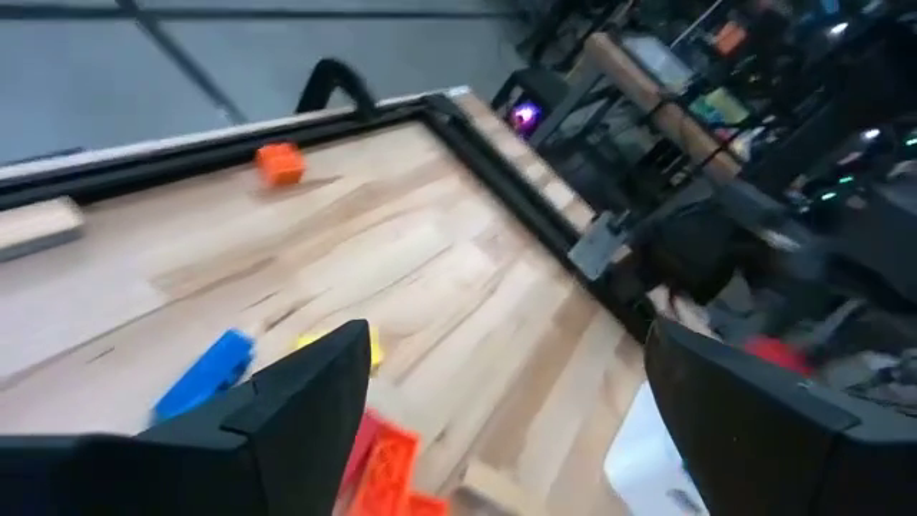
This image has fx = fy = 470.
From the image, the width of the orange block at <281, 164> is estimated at 43 mm.
